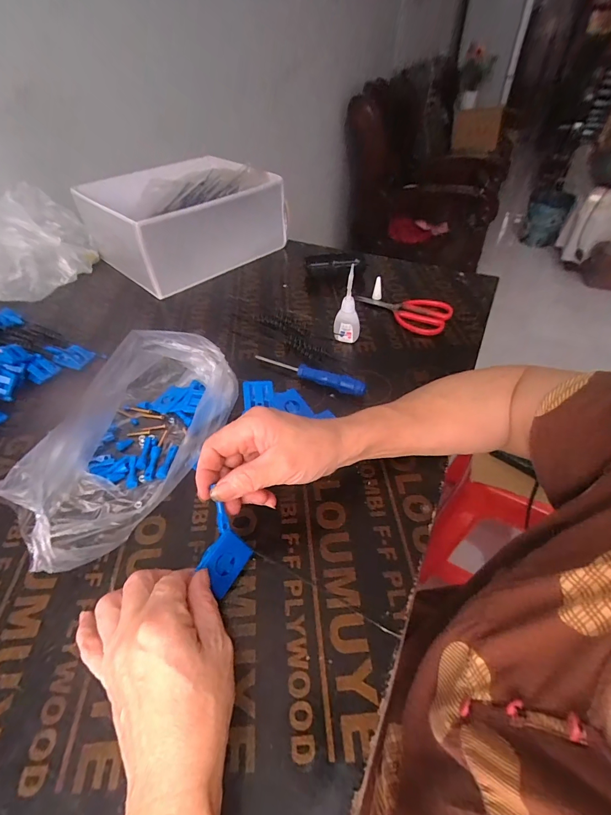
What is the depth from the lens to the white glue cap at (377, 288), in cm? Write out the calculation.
Opposite edges: (378, 275), (376, 300)
Physical span across the view ~ 4.0 cm
Span in pixels = sqrt((378 - 376)**2 + (300 - 275)**2) = 25 px
Focal length ~ 360 px
Distance from the camera = focal length * physical span / span in pixels = 360 * 4.0 / 25 = 57.6 cm
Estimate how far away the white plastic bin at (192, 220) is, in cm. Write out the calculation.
Opposite edges: (90, 239), (284, 193)
Physical span across the view ~ 37.0 cm
Span in pixels = sqrt((284 - 90)**2 + (239 - 193)**2) = 199 px
Distance from the camera = focal length * physical span / span in pixels = 360 * 37.0 / 199 = 66.9 cm
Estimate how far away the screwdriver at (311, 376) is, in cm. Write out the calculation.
Opposite edges: (256, 359), (366, 387)
Physical span across the view ~ 14.3 cm
Span in pixels = sqrt((366 - 256)**2 + (387 - 359)**2) = 114 px
Distance from the camera = focal length * physical span / span in pixels = 360 * 14.3 / 114 = 45.2 cm
